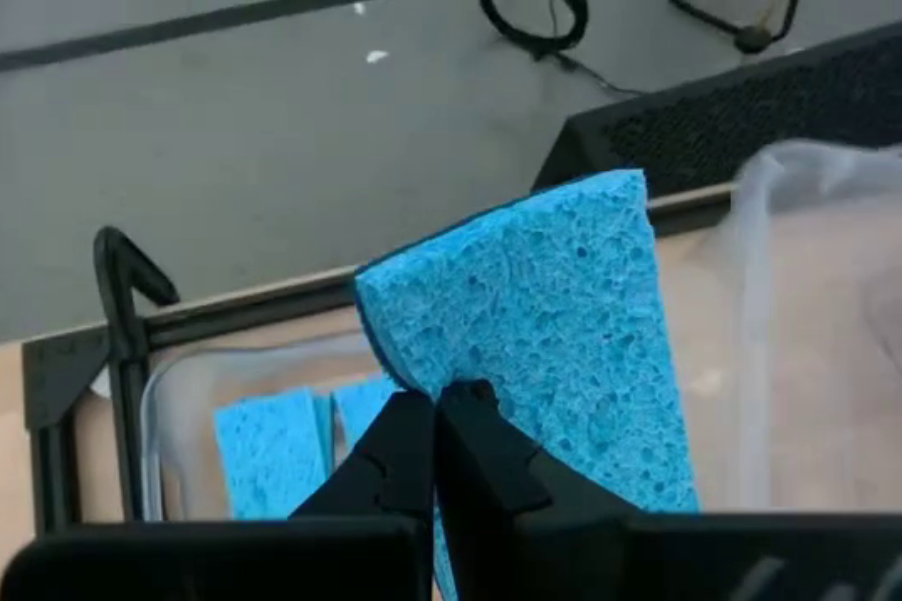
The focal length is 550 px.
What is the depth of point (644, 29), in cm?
148.3
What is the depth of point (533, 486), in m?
0.064
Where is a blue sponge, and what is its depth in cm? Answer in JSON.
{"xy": [269, 427], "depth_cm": 33.6}
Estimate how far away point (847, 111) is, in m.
0.738
